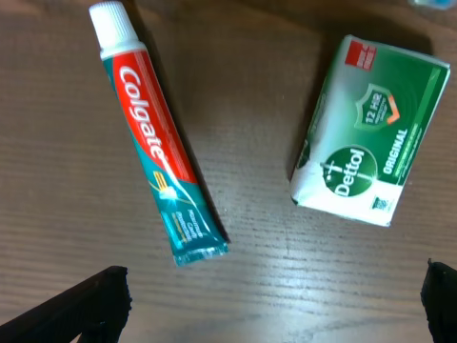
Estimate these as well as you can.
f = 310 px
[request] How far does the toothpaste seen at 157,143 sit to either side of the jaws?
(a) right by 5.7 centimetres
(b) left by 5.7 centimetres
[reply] (b)
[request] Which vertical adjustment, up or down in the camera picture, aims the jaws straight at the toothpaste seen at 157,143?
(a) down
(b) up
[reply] (b)
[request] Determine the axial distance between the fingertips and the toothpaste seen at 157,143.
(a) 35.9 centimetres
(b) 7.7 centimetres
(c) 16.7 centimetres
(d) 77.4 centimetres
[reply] (b)
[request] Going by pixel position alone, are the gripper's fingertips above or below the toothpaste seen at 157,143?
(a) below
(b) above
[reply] (a)
